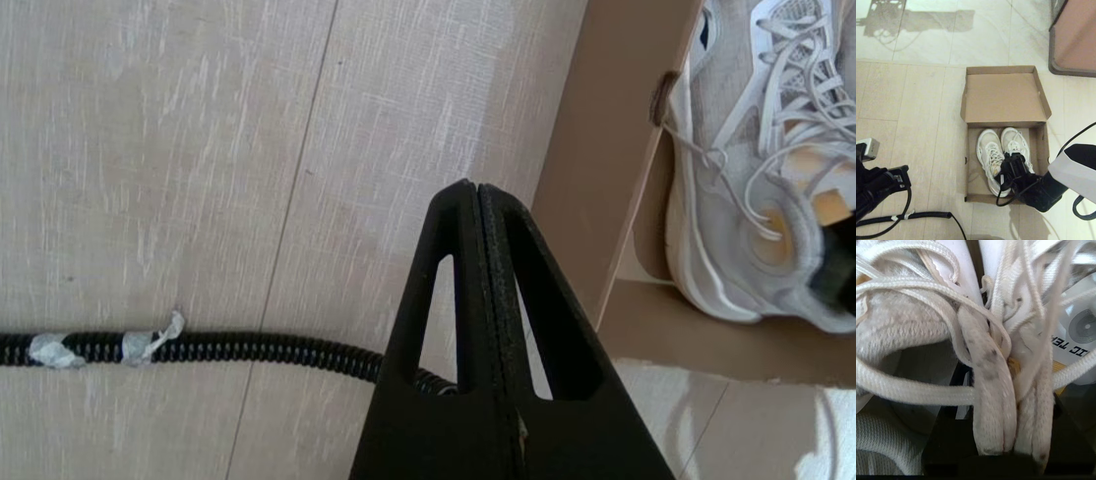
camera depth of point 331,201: 42 cm
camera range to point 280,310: 44 cm
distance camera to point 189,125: 39 cm
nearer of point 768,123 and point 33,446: Point 768,123
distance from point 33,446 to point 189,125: 26 cm
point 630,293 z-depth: 45 cm
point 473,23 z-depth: 40 cm
